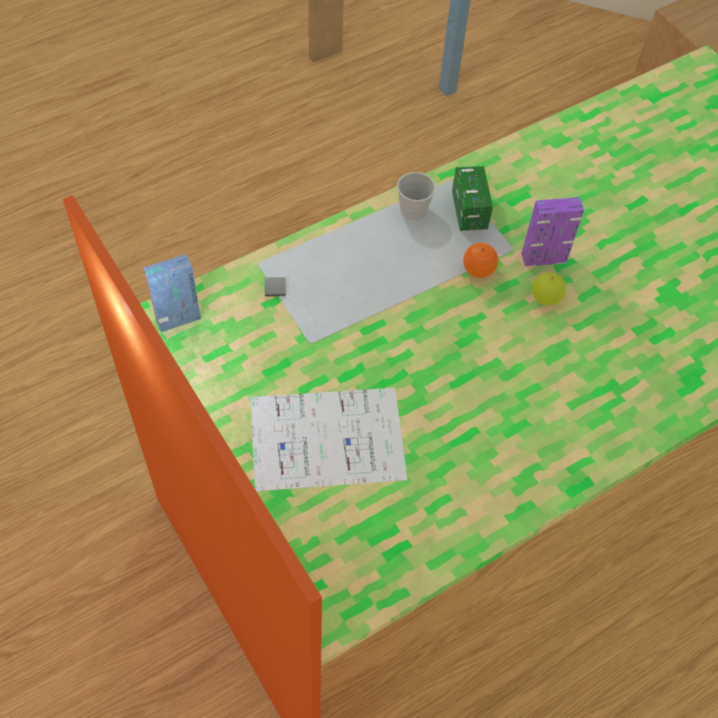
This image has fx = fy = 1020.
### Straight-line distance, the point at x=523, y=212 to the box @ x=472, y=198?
About 0.16 metres apart.

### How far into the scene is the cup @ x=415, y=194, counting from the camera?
Depth: 2.36 metres.

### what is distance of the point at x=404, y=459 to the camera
I'd say 2.02 metres.

